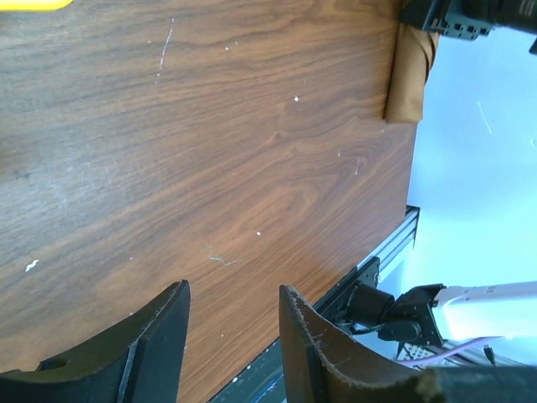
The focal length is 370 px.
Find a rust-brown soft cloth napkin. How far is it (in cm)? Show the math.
Position in the image: (415, 44)
Endpoints: (392, 71), (426, 78)
Span in pixels = √((426 − 392)² + (78 − 71)²) = 35 px
Real span ≈ 4.9 cm
Depth = focal length × real span ÷ span in pixels = 370 × 4.9 ÷ 35 = 51.8 cm
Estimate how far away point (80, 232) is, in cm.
23.4
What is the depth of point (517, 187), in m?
0.633
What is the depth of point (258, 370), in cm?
44.9
